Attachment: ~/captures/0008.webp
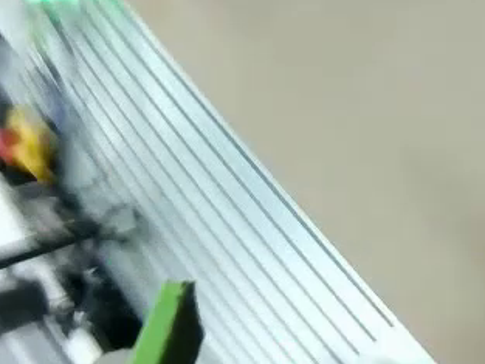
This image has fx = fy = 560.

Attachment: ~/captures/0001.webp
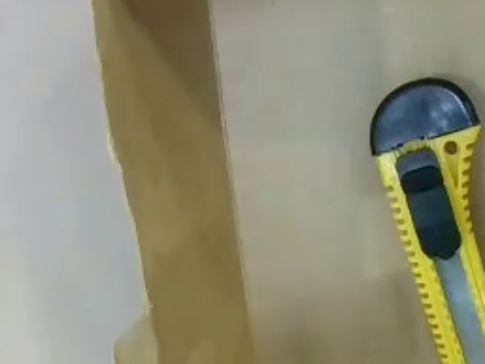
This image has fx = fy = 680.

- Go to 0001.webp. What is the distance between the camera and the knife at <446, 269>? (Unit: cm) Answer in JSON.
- {"result_cm": 22.2}
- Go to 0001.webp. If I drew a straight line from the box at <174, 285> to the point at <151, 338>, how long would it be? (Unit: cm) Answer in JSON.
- {"result_cm": 2.0}
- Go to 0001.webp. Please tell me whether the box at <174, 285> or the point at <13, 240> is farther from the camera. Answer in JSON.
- {"result": "point at <13, 240>"}
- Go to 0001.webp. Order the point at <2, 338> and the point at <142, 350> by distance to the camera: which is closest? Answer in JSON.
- {"result": "point at <142, 350>"}
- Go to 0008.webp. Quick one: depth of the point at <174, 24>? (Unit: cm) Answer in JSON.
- {"result_cm": 40.6}
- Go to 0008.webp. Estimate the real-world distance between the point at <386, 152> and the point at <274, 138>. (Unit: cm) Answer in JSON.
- {"result_cm": 8.4}
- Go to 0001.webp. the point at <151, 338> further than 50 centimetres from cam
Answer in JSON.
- {"result": false}
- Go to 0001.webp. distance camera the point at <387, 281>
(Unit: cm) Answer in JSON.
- {"result_cm": 24.0}
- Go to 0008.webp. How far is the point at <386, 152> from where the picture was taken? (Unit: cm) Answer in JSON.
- {"result_cm": 30.4}
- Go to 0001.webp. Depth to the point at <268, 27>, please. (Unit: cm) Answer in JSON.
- {"result_cm": 24.1}
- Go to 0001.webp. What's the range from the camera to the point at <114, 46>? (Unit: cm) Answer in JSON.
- {"result_cm": 17.3}
